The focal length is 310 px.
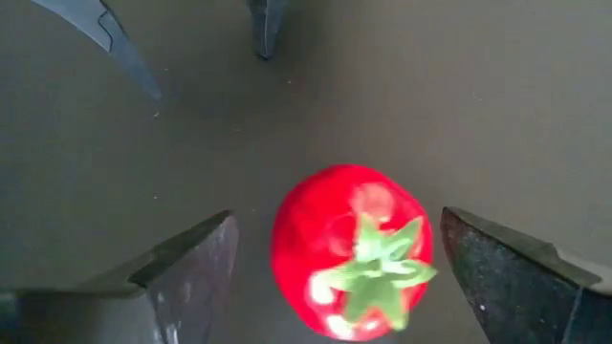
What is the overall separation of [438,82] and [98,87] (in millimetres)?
216

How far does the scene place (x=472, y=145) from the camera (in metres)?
0.17

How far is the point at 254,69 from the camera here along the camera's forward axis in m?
0.19

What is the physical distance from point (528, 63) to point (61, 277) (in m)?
0.31

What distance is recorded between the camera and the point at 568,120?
16.3 cm

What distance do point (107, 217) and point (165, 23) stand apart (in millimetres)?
131

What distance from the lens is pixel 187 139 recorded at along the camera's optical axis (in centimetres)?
19.1

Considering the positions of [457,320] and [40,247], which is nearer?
[457,320]

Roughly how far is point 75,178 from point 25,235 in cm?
5.0

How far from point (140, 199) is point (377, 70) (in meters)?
0.16

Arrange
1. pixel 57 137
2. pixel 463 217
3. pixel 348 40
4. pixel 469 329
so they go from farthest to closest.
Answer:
pixel 57 137, pixel 348 40, pixel 469 329, pixel 463 217

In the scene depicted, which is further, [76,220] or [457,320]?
[76,220]

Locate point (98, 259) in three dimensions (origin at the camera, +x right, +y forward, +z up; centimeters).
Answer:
(-12.9, 19.1, -5.5)

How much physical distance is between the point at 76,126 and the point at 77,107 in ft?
0.04

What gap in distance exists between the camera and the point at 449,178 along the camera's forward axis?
16.9cm

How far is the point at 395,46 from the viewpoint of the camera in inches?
7.09

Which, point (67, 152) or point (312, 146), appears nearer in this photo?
point (312, 146)

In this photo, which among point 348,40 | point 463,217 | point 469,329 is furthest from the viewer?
point 348,40

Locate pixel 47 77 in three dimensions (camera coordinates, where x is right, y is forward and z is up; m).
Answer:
(-0.177, 0.210, 0.064)

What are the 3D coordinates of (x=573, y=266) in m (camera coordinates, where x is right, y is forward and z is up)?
(0.056, 0.065, -0.020)

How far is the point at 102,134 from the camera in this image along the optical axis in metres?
0.20

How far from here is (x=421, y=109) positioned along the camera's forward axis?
6.87 inches

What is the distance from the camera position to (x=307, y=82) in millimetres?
185
